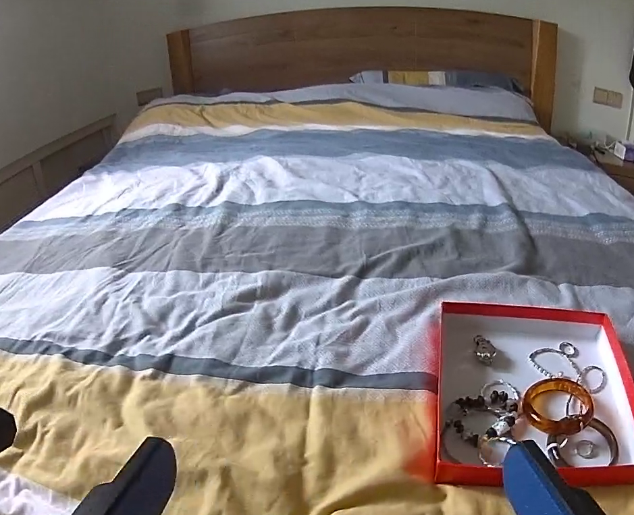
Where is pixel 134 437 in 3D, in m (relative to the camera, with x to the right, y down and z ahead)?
(-0.179, 0.166, 0.346)

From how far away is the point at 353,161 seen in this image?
1.036m

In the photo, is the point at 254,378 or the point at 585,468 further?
the point at 254,378

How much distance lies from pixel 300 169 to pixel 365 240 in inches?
16.60

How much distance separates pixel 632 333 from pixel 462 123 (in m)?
1.160

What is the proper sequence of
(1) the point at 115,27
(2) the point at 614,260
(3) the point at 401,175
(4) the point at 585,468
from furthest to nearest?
(1) the point at 115,27
(3) the point at 401,175
(2) the point at 614,260
(4) the point at 585,468

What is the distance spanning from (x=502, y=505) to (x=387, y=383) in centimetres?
16.7

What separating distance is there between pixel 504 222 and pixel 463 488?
0.510m

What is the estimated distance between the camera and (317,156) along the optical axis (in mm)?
1105

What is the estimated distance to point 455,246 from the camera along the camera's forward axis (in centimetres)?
61.5

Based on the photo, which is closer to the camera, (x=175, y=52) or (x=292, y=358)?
(x=292, y=358)

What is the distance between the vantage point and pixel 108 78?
2039 mm

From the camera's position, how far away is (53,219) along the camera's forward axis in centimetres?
91.2

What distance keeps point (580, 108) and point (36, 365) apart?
2.283 metres

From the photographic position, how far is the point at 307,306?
520 millimetres

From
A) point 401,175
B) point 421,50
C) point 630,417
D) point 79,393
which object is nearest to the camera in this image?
point 630,417

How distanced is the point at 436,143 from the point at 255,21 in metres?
1.198

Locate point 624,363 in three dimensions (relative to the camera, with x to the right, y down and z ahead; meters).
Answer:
(0.318, 0.097, 0.335)

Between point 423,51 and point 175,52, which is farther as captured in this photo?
point 175,52

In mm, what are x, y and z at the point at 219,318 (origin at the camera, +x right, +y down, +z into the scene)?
(-122, 74, 510)

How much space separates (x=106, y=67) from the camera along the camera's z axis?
1.999 metres

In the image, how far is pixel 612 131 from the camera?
1.706 meters

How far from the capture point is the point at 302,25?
69.12 inches
